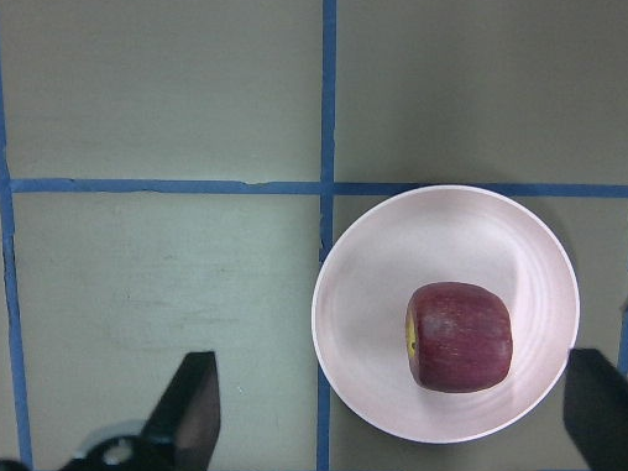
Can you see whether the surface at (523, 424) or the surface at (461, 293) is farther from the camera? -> The surface at (523, 424).
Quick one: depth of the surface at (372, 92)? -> 42.0 centimeters.
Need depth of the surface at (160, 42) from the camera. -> 41.9 centimeters.
